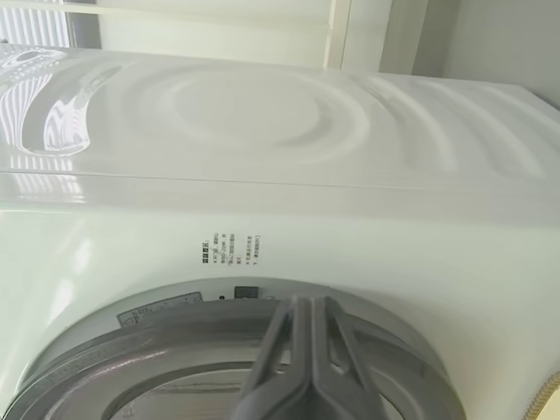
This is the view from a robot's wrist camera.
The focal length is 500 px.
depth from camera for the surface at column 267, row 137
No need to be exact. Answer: 21 in
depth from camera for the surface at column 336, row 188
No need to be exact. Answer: 18 in
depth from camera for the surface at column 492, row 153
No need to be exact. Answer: 22 in
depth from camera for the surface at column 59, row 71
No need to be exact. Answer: 27 in
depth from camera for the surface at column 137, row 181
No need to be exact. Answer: 17 in
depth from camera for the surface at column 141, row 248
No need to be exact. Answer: 16 in
